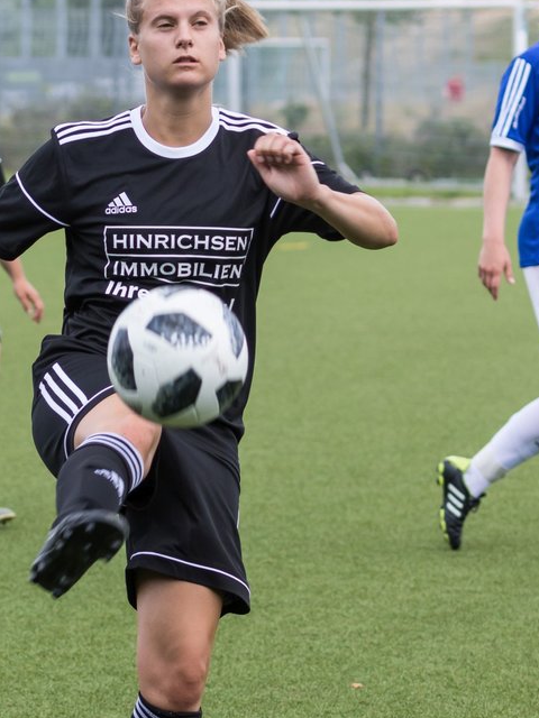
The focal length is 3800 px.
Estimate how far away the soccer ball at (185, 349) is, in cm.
696.5
